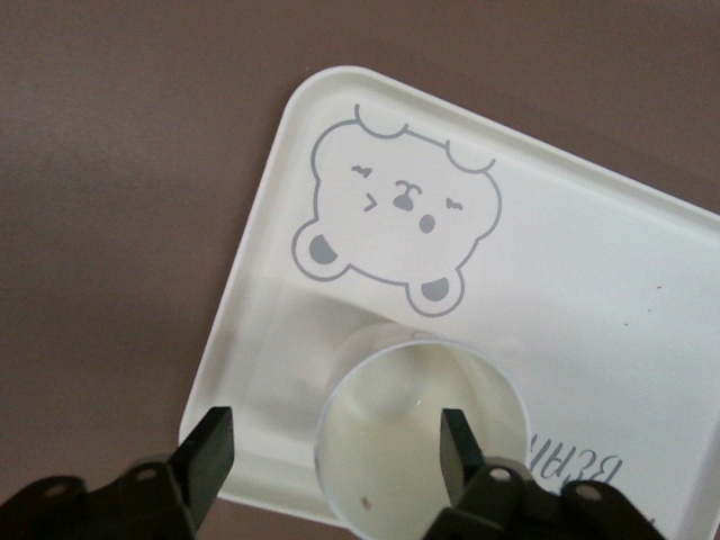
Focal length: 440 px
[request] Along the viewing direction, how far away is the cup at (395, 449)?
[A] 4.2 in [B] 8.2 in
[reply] [B]
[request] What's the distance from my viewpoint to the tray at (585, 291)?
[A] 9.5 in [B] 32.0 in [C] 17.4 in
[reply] [A]
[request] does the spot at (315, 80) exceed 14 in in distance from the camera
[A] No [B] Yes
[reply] [A]
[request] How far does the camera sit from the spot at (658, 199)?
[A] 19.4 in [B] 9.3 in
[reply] [B]
